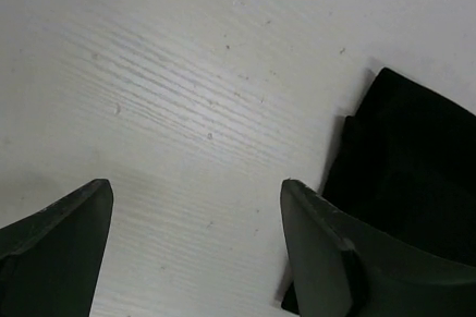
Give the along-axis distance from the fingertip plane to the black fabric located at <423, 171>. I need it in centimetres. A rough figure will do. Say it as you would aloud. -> Seven centimetres.
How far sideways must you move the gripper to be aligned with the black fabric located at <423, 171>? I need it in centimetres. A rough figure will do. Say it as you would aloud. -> Right fourteen centimetres.
